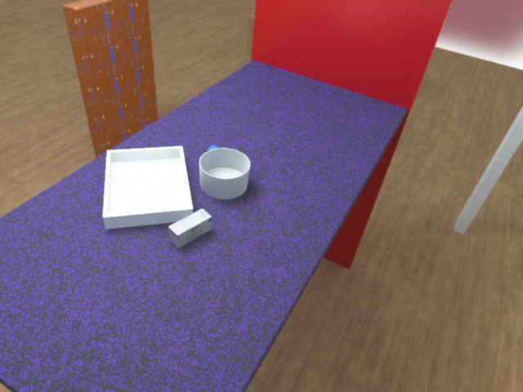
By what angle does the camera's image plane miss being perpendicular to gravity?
Approx. 49 degrees
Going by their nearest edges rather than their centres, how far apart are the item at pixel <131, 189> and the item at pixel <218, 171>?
Approx. 0.031 m
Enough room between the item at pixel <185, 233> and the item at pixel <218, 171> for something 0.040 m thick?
Yes
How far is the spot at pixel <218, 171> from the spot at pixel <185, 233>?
Approx. 0.264 m
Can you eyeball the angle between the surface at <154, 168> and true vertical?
Approx. 90 degrees
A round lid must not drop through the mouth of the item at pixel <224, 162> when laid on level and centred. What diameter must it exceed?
Approx. 0.123 m
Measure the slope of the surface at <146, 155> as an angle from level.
Approx. 90 degrees
